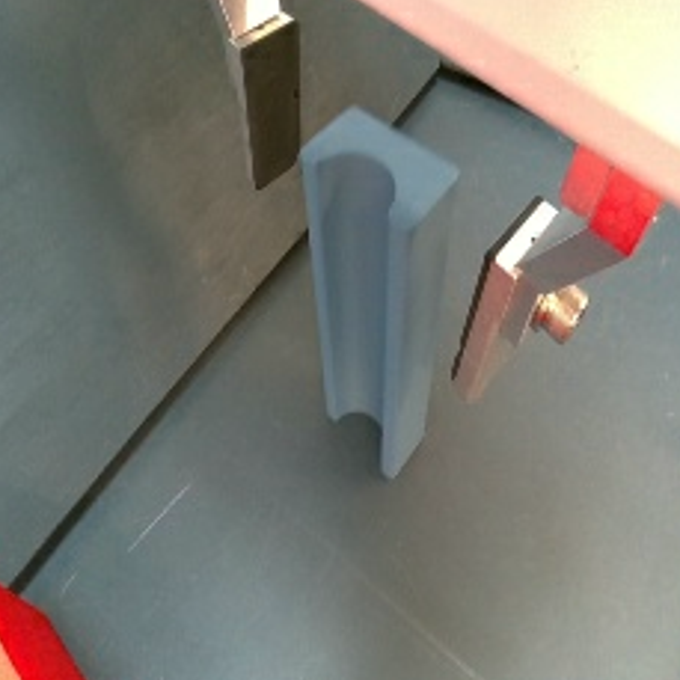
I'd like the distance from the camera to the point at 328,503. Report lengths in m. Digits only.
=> 0.186
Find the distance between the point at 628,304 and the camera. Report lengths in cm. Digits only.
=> 22.7
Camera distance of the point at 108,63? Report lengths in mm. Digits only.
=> 198
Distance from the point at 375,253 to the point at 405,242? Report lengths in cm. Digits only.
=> 3.5
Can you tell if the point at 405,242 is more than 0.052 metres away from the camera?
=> Yep
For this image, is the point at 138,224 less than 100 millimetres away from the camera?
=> Nope
